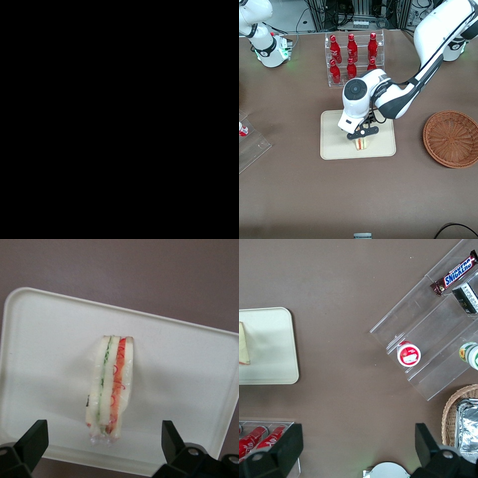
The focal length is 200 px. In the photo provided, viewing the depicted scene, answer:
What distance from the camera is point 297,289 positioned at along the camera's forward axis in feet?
1.97

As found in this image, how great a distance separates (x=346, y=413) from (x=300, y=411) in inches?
6.29

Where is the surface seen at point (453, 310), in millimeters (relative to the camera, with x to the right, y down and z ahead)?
(272, -138, 548)

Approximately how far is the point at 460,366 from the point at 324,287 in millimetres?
459

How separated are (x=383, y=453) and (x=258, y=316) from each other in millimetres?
605

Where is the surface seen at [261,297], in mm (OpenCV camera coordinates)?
(-291, -186, 621)

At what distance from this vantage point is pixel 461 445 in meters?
0.56

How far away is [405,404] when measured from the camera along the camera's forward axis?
2.072ft

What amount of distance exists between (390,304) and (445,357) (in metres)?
0.23

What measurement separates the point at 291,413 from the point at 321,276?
456mm

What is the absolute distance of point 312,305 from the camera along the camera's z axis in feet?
1.97

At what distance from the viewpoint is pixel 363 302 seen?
1.893 ft

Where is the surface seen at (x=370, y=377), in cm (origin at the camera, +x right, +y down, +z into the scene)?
(3.9, 6.1, 62.6)

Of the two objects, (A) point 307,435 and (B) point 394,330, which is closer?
(B) point 394,330

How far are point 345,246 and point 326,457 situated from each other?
686 millimetres

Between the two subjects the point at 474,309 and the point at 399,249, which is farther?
the point at 399,249

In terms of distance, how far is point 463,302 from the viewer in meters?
0.41

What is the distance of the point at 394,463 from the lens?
0.68 m

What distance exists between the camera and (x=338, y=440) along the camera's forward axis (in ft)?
2.27

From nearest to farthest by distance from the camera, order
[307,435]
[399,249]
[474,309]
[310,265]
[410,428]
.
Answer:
1. [474,309]
2. [399,249]
3. [310,265]
4. [410,428]
5. [307,435]

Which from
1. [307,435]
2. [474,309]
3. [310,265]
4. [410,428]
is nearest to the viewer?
[474,309]

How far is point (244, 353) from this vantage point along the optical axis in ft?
2.15
